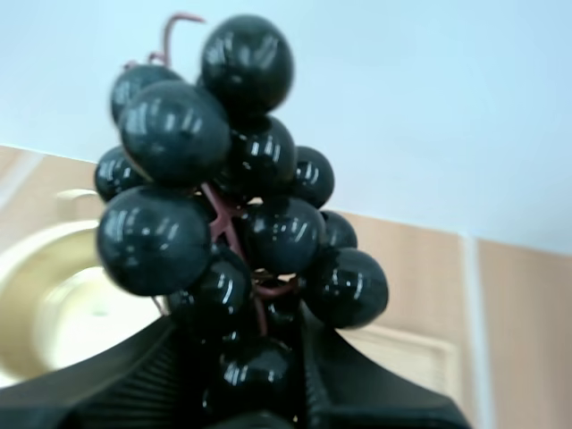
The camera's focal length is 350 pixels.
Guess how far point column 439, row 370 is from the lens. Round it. ~35 cm
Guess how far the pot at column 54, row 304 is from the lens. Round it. ~31 cm
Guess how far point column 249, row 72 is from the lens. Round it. ~8 cm
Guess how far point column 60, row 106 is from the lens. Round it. ~41 cm
